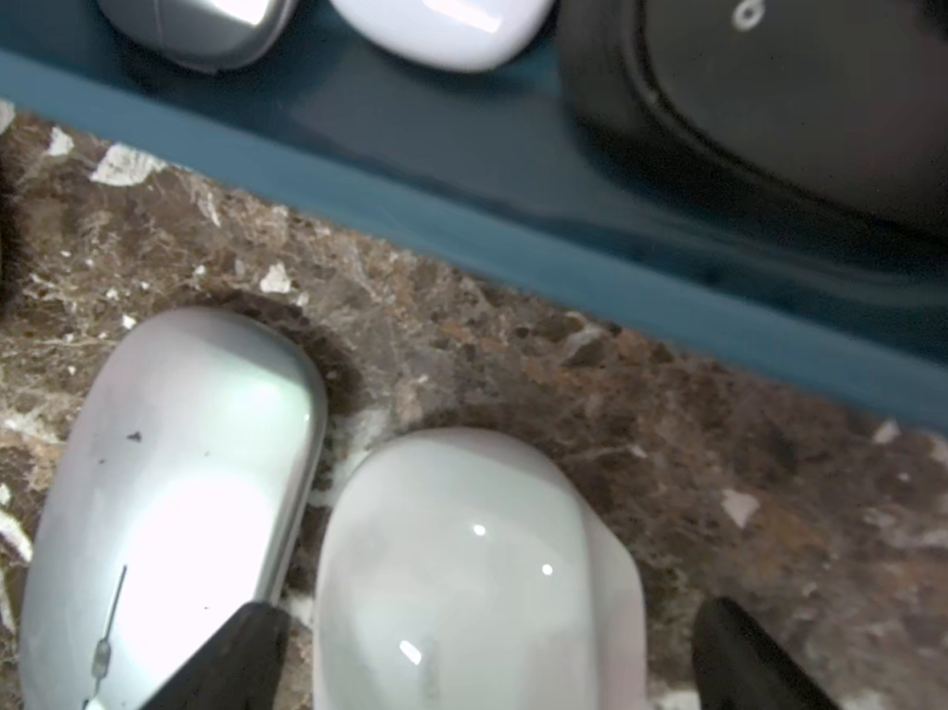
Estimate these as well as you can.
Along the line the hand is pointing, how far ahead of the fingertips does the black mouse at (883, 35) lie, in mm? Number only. 26
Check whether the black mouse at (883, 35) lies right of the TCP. Yes.
